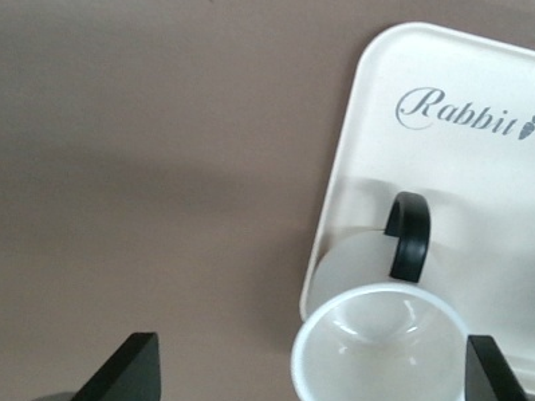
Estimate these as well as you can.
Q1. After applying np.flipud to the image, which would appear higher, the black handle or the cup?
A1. the cup

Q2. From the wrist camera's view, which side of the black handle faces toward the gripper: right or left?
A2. left

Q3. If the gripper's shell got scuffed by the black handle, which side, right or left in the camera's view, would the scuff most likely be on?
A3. right

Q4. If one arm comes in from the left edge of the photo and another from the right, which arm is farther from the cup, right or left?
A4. left

